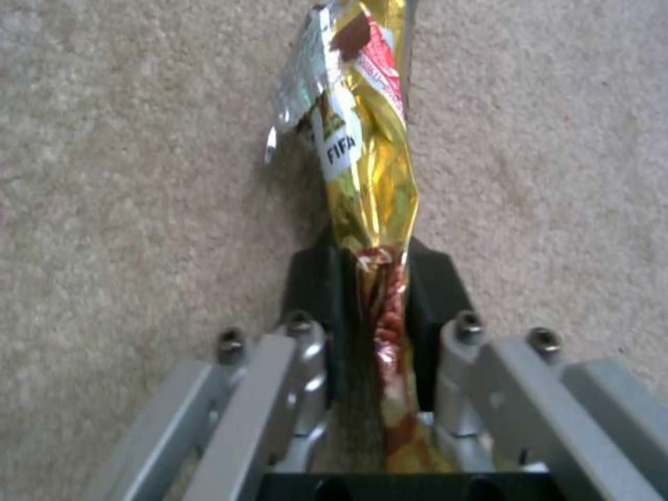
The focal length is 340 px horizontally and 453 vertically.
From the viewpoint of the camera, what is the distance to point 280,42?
16.1cm

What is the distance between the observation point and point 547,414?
0.061 meters

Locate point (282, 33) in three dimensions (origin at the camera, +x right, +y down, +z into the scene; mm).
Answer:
(-26, -77, 162)

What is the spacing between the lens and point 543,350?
7.5 centimetres

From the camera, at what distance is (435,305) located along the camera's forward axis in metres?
0.094

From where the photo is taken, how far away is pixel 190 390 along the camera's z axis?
71 millimetres

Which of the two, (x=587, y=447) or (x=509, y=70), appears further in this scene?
(x=509, y=70)

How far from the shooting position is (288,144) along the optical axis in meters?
0.154

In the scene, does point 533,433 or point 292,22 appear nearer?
point 533,433

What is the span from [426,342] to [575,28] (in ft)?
0.602

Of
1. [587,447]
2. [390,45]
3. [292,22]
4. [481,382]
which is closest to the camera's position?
[587,447]

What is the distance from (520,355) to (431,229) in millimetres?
87

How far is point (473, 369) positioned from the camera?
0.267 feet

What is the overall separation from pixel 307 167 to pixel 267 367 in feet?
0.312

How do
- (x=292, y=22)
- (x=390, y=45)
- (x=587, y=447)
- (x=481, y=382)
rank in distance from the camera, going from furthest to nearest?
(x=292, y=22)
(x=390, y=45)
(x=481, y=382)
(x=587, y=447)

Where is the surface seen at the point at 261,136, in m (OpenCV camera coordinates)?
(-0.033, -0.036, 0.148)

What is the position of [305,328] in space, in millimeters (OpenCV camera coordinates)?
(-8, 15, 86)

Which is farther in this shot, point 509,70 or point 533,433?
point 509,70

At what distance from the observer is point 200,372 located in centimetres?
7.4

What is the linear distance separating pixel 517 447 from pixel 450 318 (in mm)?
28

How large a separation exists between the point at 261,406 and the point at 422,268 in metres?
0.060

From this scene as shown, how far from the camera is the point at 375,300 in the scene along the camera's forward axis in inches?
4.02

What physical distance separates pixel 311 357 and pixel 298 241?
0.068 metres
